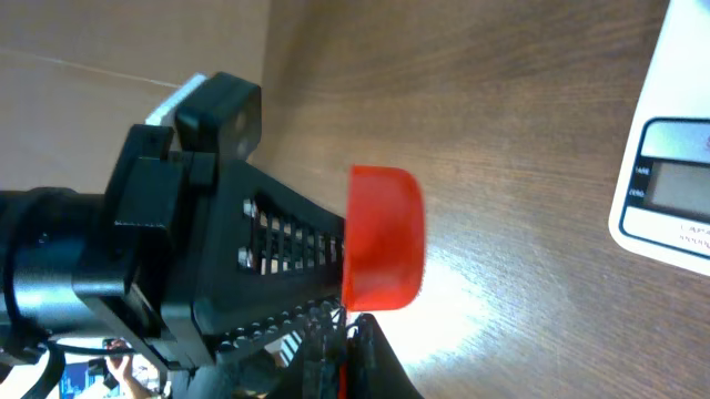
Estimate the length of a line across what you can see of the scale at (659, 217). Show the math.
Real span ≈ 10.1 cm
Opposite edges: (659, 36), (659, 259)
Span in the image = 259 − 36 = 223 px
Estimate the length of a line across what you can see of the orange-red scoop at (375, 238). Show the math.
Real span ≈ 2.1 cm
Opposite edges: (345, 237), (424, 241)
Span in the image = √((424 − 345)² + (241 − 237)²) = 79 px
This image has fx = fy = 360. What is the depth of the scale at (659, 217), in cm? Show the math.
Depth = focal length × real span / span in the image = 360 × 10.1 / 223 = 16.3 cm
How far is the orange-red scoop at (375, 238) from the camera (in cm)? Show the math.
Depth = focal length × real span / span in the image = 360 × 2.1 / 79 = 9.6 cm
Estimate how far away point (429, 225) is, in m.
0.312
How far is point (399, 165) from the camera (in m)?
0.353
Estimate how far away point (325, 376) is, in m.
0.062
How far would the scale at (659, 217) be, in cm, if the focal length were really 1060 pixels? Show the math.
Depth = focal length × real span / span in the image = 1060 × 10.1 / 223 = 48.0 cm
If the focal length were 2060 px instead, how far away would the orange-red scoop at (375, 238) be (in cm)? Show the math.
Depth = focal length × real span / span in the image = 2060 × 2.1 / 79 = 54.8 cm
